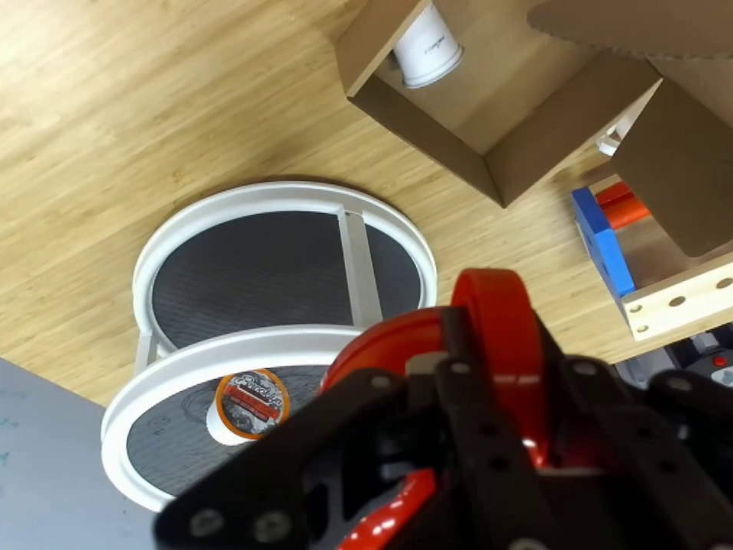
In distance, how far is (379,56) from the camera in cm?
33.6

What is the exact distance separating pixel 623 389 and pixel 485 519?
60mm

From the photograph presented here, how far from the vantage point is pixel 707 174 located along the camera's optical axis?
0.332m

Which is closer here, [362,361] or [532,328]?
[532,328]

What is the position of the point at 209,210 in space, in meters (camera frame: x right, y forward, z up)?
(-0.130, 0.472, 0.054)

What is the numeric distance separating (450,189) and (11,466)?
38.52 inches

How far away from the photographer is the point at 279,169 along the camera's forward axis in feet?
1.571

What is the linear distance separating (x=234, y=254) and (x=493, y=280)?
0.378 m

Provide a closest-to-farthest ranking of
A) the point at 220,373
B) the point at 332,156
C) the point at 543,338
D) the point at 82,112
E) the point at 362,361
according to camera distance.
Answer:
the point at 543,338 < the point at 362,361 < the point at 220,373 < the point at 82,112 < the point at 332,156

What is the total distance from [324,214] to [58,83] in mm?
212

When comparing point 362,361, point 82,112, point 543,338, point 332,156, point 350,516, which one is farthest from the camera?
point 332,156

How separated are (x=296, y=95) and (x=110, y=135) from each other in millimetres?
146

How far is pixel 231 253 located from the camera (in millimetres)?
503

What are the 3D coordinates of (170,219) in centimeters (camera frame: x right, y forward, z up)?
(-16.9, 49.3, 4.8)

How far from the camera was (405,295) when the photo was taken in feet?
1.899

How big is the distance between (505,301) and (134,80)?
1.179 feet

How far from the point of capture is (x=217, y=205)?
0.472 m

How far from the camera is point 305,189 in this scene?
1.560 feet

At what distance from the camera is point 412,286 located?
57.2cm

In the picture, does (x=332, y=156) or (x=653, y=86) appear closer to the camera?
(x=653, y=86)

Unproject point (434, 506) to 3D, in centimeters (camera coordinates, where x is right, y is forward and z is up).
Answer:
(1.1, 8.8, -3.7)

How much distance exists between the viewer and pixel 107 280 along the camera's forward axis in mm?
551

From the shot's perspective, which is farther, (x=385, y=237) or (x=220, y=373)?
(x=385, y=237)
